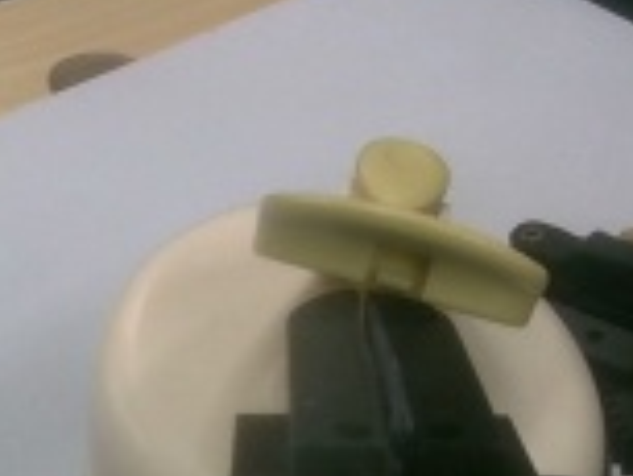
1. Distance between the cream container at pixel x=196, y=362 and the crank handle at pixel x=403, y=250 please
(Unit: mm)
approximately 33 mm
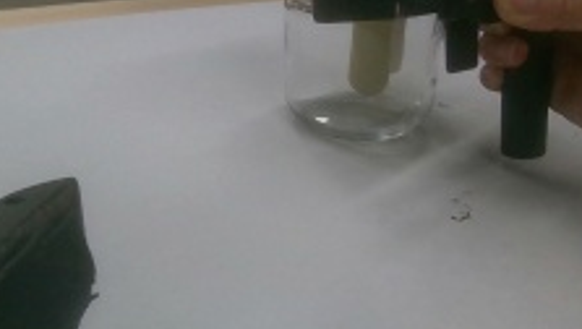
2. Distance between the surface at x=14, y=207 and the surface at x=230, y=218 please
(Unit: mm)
approximately 164 mm
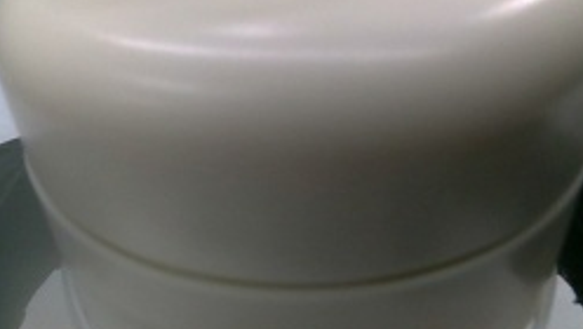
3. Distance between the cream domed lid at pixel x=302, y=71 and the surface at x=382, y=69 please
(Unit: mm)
approximately 6 mm
